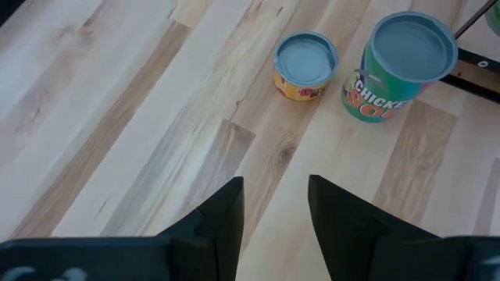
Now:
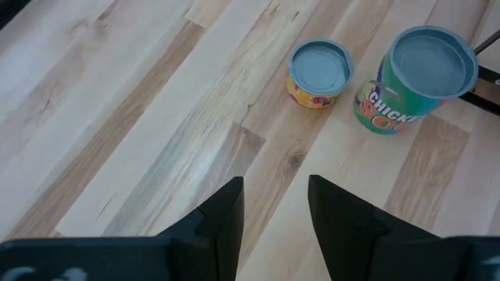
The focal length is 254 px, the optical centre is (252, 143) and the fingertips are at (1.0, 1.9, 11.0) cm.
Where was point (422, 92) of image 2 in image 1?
[404, 77]
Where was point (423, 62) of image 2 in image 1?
[404, 47]
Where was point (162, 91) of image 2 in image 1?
[151, 93]
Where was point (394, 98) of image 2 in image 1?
[378, 85]
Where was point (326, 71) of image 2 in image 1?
[311, 63]
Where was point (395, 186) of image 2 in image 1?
[386, 173]
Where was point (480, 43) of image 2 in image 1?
[460, 27]
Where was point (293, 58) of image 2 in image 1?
[278, 52]
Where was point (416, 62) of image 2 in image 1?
[397, 48]
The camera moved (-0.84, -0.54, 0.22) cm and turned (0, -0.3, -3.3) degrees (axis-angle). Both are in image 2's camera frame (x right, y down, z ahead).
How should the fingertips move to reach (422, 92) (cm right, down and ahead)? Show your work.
Match in image 1: (404, 77)
Lens distortion: small
Corrected for the turn = (404, 77) rotated by (0, 0.3, 3.3) degrees = (409, 86)
Parallax in x = 409 - 422 = -13 px
Pixels from centre = 409 - 252 = 157 px
Depth = (focal length * move right - pixels from centre * move ahead) / parallax = (254 * (-0.84) - 157 * 0.22) / (-13) = (-213.36 - 34.54) / (-13) = -247.9 / (-13) = 19.1 cm
Right of the camera = (x - centre x) * depth / focal length = (422 - 252) * 19.1 / 254 = 12.8 cm
Down from the camera = (y - centre y) * depth / focal length = (92 - 143) * 19.1 / 254 = -3.8 cm
Offset = (right, down, depth) - fingertips = (12.8, -3.8, 19.1) - (1.0, 1.9, 11.0) = (11.8, -5.7, 8.1) cm
Would the fingertips close on that exact spot? no
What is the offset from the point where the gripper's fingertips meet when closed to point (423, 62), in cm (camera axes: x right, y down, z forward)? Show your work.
Match in image 1: (404, 47)
Lens distortion: small
Corrected for the turn = (404, 47) rotated by (0, 0.3, 3.3) degrees = (411, 56)
Parallax in x = 411 - 423 = -12 px
Pixels from centre = 411 - 252 = 159 px
Depth = (focal length * move right - pixels from centre * move ahead) / parallax = (254 * (-0.84) - 159 * 0.22) / (-12) = (-213.36 - 34.98) / (-12) = -248.34 / (-12) = 20.7 cm
Right of the camera ~ 14.1 cm
Down from the camera ~ -6.7 cm
Offset = (right, down, depth) - fingertips = (14.1, -6.7, 20.7) - (1.0, 1.9, 11.0) = (13.1, -8.6, 9.7) cm
Would the fingertips close on that exact spot? no
